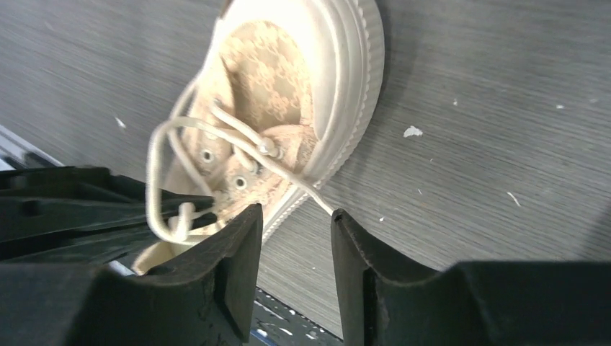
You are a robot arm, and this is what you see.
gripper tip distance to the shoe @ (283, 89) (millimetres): 70
